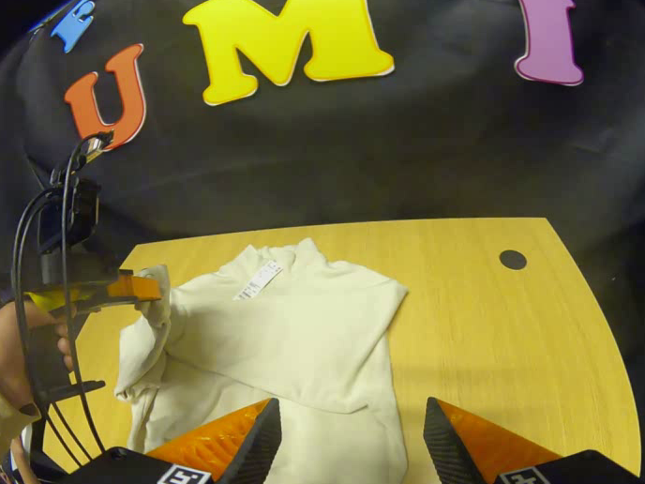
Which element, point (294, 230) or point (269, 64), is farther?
point (294, 230)

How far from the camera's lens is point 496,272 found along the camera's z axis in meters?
0.481

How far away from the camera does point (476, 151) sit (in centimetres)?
52.6

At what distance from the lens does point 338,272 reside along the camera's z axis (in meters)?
0.548

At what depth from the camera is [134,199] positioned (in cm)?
72.7

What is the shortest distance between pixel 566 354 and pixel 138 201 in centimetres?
102.8

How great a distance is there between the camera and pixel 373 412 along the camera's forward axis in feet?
1.017

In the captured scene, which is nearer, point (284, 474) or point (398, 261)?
point (284, 474)

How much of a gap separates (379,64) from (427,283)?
45.3cm

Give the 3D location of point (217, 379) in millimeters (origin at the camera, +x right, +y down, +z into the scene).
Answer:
(-169, 234, 404)

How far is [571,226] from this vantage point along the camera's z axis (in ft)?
1.853

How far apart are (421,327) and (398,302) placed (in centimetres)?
6.1

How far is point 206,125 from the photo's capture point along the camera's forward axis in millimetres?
567

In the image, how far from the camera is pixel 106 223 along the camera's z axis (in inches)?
31.61

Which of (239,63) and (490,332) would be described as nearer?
(490,332)

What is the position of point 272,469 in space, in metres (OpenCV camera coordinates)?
(-0.071, 0.302, 0.260)

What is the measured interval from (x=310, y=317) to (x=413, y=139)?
421mm

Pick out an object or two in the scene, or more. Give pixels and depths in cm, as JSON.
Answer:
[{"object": "light wooden desk", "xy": [502, 339], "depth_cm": 36.8}, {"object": "cream garment", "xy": [304, 348], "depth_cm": 42.3}]
